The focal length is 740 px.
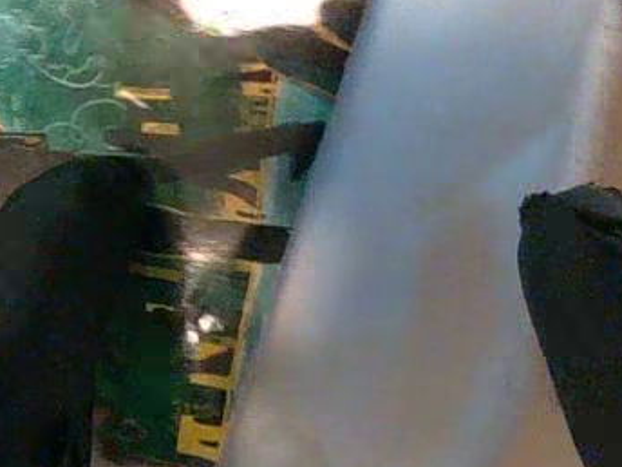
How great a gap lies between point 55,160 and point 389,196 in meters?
0.049

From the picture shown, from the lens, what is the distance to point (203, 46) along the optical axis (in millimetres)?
100

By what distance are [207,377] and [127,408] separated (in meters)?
0.013

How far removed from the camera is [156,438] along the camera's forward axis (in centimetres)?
11.0

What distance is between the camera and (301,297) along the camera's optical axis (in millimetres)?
108

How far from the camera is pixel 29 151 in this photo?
10.3 centimetres

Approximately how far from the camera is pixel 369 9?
0.328 feet

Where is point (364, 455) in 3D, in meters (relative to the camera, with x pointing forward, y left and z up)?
(0.116, -0.008, -0.033)

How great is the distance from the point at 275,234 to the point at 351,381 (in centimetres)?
2.5

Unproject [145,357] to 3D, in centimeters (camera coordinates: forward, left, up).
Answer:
(10.8, 2.4, -1.8)

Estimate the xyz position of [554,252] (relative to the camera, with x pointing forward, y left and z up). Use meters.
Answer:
(0.092, -0.029, -0.002)

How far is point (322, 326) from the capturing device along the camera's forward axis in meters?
0.109

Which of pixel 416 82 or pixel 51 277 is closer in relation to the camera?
pixel 51 277

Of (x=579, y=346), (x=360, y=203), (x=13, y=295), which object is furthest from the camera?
(x=360, y=203)

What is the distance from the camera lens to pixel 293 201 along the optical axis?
0.343 ft

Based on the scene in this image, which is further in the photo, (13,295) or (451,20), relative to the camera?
(451,20)

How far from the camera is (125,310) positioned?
10.7cm

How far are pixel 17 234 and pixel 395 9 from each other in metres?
0.059

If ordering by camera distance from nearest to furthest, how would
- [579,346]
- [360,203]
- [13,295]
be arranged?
1. [13,295]
2. [579,346]
3. [360,203]

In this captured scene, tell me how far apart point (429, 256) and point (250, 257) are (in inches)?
1.04

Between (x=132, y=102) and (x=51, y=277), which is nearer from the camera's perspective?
(x=51, y=277)

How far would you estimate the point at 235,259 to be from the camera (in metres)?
0.106

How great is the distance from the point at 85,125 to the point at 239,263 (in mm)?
29
